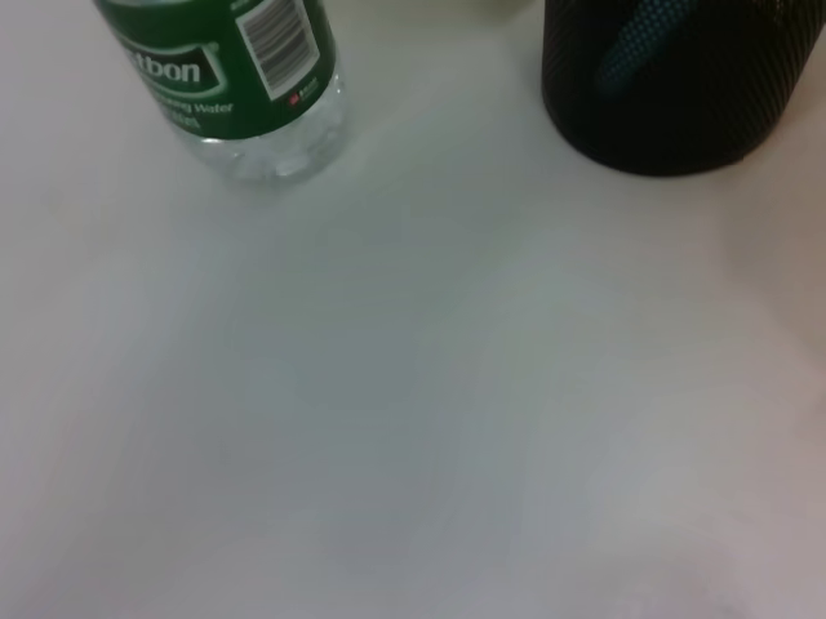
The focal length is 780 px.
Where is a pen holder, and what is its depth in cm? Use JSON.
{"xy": [661, 87], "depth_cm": 21.7}
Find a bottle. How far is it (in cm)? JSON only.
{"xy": [241, 76], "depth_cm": 22.1}
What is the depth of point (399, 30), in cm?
29.2
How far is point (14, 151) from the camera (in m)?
0.289
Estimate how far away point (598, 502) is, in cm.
21.1
